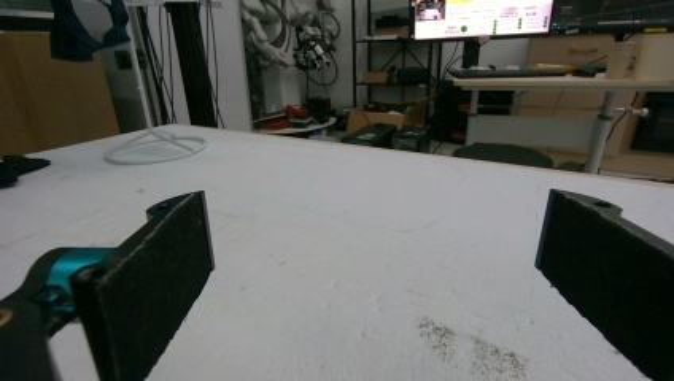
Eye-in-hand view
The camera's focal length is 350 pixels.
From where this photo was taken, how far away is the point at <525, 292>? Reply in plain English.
7.8 inches or so.

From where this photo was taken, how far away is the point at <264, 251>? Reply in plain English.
9.7 inches or so.

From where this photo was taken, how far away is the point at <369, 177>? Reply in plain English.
14.9 inches or so.

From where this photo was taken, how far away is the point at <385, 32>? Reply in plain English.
118.1 inches or so.

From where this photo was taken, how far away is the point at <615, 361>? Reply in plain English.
6.1 inches or so.

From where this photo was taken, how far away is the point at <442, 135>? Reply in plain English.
110.5 inches or so.

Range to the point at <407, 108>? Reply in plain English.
107.3 inches or so.

